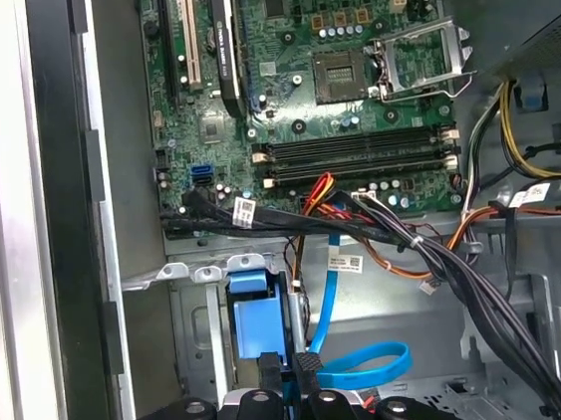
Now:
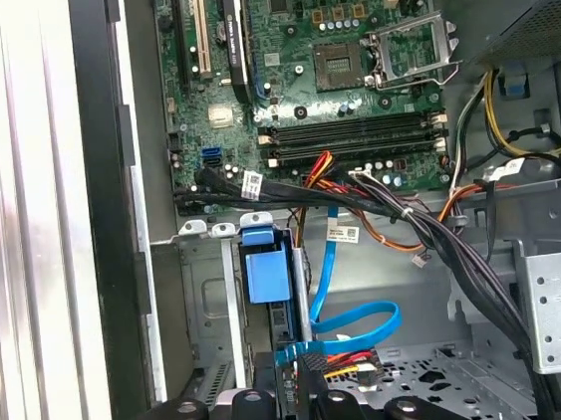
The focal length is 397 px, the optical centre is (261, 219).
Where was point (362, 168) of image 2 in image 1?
[366, 189]
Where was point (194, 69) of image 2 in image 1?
[183, 79]
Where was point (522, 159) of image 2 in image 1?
[547, 185]
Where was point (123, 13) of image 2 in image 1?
[91, 23]
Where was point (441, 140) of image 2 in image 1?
[453, 159]
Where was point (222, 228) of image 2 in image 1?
[207, 272]
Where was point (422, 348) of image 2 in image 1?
[431, 382]
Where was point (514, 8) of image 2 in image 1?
[540, 15]
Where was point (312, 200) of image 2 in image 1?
[311, 228]
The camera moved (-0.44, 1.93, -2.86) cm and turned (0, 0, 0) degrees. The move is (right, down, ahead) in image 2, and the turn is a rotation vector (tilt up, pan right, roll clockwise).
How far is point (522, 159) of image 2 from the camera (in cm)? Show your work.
In image 1: (547, 185)
Lens distortion: small
Corrected for the turn = (547, 185) rotated by (0, 0, 0) degrees = (547, 185)
Shift in y = 185 - 159 = 26 px
Pixels from centre = 185 - 219 = -34 px
Depth = (focal length * move down - pixels from centre * move ahead) / shift = (397 * 1.93 - (-34) * (-2.86)) / 26 = (766.21 - 97.24) / 26 = 668.97 / 26 = 25.7 cm
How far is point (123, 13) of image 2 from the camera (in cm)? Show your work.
In image 1: (91, 23)
Lens distortion: small
Corrected for the turn = (91, 23) rotated by (0, 0, 0) degrees = (91, 23)
Shift in x = 91 - 123 = -32 px
Pixels from centre = 91 - 261 = -170 px
Depth = (focal length * move right - pixels from centre * move ahead) / shift = (397 * (-0.44) - (-170) * (-2.86)) / (-32) = (-174.68 - 486.2) / (-32) = -660.88 / (-32) = 20.7 cm
